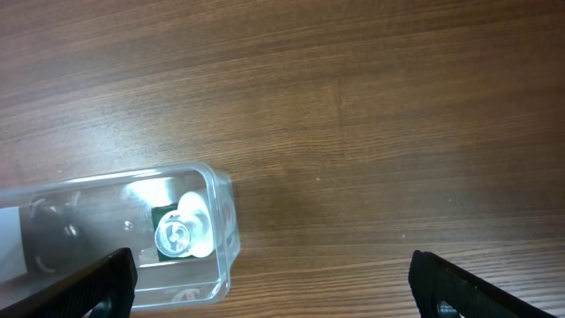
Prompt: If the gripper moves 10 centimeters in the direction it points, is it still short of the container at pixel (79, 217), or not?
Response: yes

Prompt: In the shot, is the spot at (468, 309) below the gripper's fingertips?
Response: yes

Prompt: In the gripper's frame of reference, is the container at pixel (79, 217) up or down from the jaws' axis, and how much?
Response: down by 16.0 centimeters

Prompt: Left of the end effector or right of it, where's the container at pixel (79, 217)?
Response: left

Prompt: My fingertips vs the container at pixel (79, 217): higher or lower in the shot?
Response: lower

